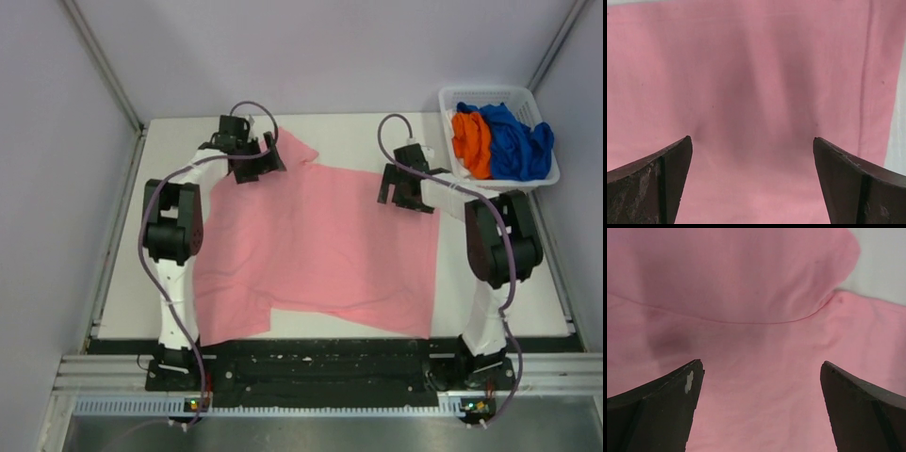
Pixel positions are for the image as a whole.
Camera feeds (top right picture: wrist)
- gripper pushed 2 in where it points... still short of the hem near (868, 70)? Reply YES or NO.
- NO
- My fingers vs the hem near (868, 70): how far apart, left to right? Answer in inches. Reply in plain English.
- Seen from the wrist camera, the hem near (868, 70) is offset from the fingertips by 3.2 in right.
